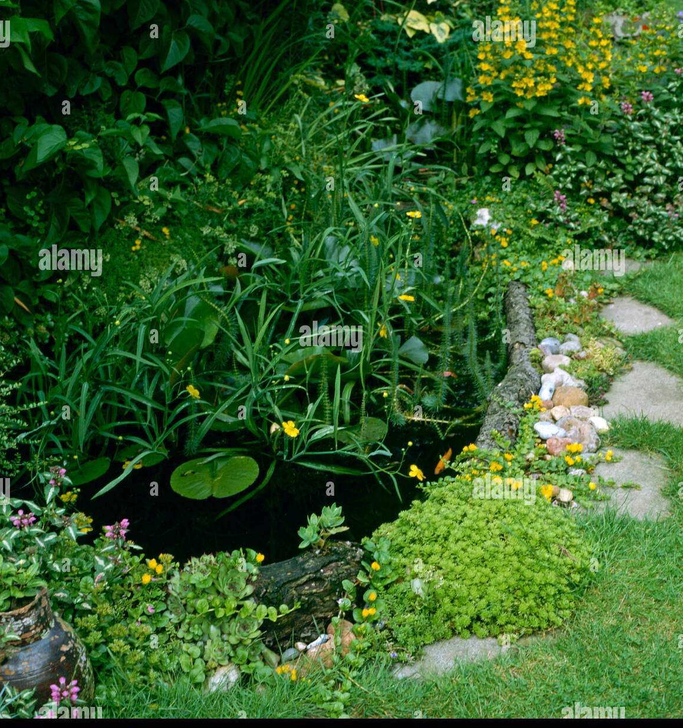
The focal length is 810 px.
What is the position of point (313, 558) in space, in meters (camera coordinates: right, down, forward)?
(-0.10, 0.66, 2.75)

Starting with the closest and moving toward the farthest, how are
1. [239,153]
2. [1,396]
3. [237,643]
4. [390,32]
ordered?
[237,643] → [1,396] → [239,153] → [390,32]

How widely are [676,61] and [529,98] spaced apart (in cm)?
101

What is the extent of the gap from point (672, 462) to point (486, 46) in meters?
3.02

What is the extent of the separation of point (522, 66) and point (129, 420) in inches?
127

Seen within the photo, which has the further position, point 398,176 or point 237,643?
point 398,176

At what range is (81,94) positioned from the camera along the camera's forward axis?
12.6ft

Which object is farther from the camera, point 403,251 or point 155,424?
point 403,251

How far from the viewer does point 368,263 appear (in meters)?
3.95

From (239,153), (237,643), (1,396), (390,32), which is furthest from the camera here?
(390,32)

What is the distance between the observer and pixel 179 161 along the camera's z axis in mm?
4353

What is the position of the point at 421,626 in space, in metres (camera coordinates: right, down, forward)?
(0.26, 0.84, 2.60)

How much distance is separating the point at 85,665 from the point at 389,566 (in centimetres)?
102

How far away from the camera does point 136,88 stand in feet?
13.8

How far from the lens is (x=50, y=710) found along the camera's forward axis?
2.05 meters

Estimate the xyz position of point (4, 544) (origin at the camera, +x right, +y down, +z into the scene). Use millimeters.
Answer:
(-953, 512, 2277)

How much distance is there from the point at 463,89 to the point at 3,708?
472cm

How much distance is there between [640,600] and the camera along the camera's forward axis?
2624mm

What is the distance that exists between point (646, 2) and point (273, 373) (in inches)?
194

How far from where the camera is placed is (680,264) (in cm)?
467

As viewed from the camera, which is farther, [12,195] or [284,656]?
[12,195]

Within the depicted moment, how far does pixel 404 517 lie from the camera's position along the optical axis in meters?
2.96
